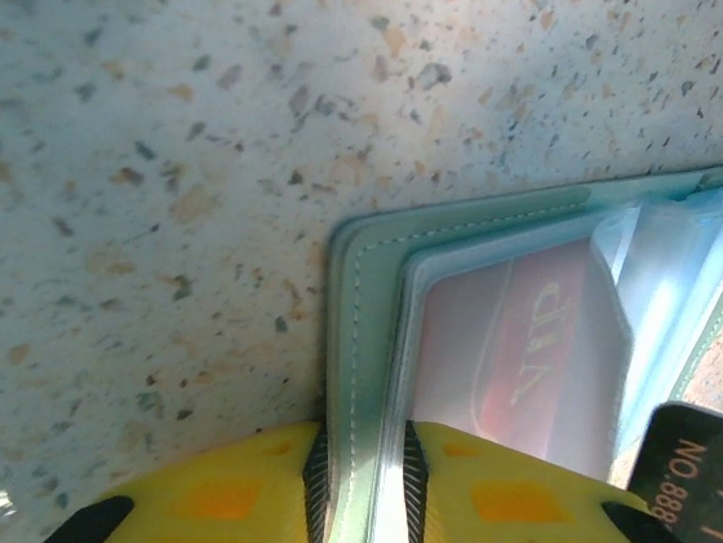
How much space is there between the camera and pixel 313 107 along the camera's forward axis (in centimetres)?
6.2

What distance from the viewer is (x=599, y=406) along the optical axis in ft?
0.442

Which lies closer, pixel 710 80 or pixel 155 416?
pixel 155 416

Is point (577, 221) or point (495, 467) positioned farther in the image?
point (577, 221)

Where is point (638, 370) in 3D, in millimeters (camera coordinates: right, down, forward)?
(85, 30, 155)

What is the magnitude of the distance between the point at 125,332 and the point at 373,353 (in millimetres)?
38

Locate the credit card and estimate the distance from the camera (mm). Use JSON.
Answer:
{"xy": [514, 353], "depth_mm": 104}

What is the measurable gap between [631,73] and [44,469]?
0.116 meters

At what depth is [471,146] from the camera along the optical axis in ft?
0.262

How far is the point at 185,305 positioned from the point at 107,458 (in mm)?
25

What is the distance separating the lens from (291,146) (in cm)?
6.3

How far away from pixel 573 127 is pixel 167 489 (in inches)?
3.49

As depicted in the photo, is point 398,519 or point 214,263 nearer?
point 214,263

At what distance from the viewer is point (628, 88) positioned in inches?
3.75

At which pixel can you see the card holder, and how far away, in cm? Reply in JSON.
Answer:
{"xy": [355, 340], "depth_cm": 8.1}

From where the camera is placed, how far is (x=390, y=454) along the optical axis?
0.095m

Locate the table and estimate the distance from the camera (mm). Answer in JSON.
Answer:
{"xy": [204, 146], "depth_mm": 57}

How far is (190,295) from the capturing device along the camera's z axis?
0.214ft

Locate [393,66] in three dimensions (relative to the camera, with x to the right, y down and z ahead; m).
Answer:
(0.004, -0.027, 0.066)

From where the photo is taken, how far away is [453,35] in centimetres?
6.8
